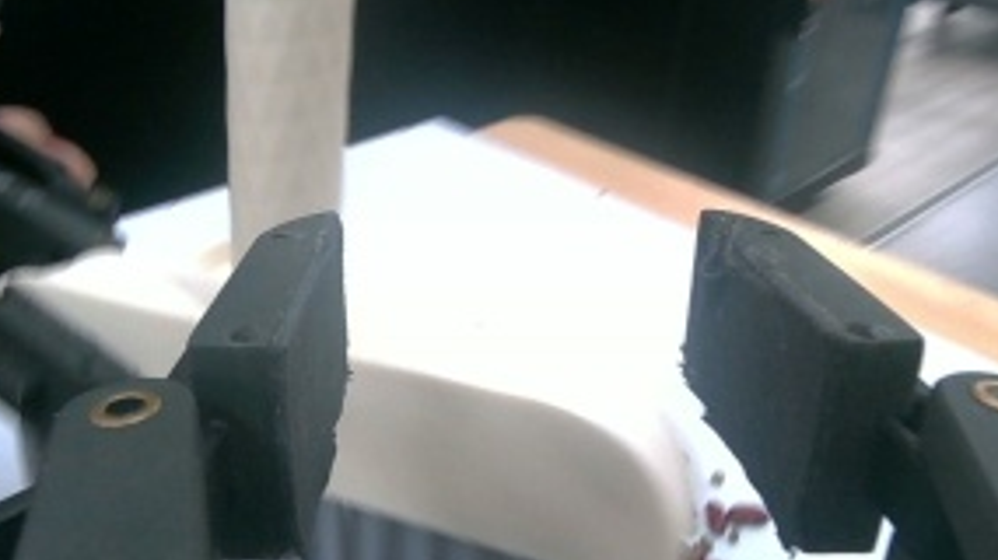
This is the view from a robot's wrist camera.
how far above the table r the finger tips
about 176 mm
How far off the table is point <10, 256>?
about 137 mm
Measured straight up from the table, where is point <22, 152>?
about 156 mm
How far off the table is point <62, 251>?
about 141 mm
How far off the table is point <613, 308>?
about 0 mm
